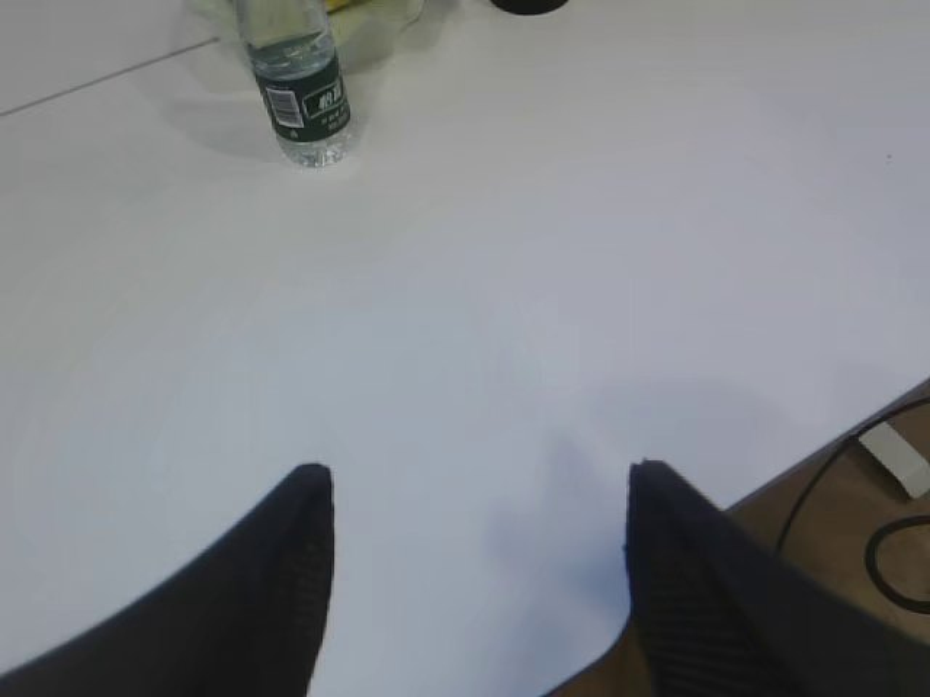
the bottle located at (285, 35) lateral side = Left
depth at the bottle located at (285, 35) = 18.4 inches
the bottle located at (285, 35) up/down offset (gripper frame) = 3.2 inches up
